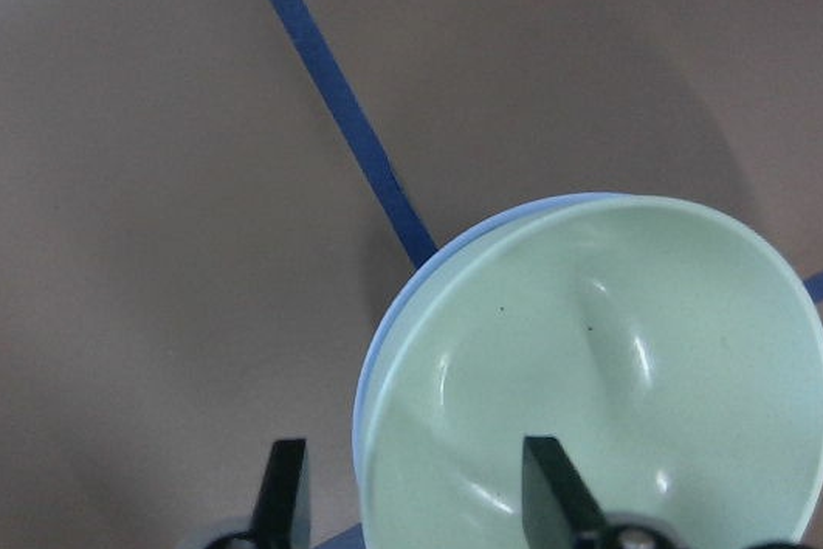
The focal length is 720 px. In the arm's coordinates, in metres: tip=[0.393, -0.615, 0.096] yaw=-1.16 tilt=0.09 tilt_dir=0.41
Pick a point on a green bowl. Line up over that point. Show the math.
Green bowl: at (634, 328)
Where the gripper would land: (400, 401)
Offset right in the picture ≈ 0.078 m
Offset up in the picture ≈ 0.018 m
Picture right, in the arm's axes = (cos(yaw), sin(yaw)) = (cos(-1.16), sin(-1.16)) = (0.399, -0.917)
Picture up, in the arm's axes = (-sin(yaw), cos(yaw)) = (0.917, 0.399)
Move = offset right * picture right + offset up * picture up = 0.078 * (0.399, -0.917) + 0.018 * (0.917, 0.399) = (0.048, -0.064) m
Goal = tip + move = (0.393, -0.615) + (0.048, -0.064) = (0.441, -0.679) m
Distance to move = sqrt(0.048^2 + (-0.064)^2) = 0.080 m
Already lined up (within 0.02 m)? 0.080 >= 0.02, so no
